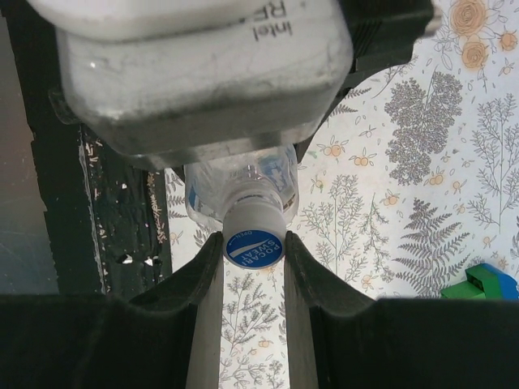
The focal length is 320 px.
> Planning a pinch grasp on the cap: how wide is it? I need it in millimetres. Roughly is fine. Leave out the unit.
27
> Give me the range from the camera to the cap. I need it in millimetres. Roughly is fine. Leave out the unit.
134
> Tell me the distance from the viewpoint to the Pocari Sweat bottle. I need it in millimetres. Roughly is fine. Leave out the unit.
150
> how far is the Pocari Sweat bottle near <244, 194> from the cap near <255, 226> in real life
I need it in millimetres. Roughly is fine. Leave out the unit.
22
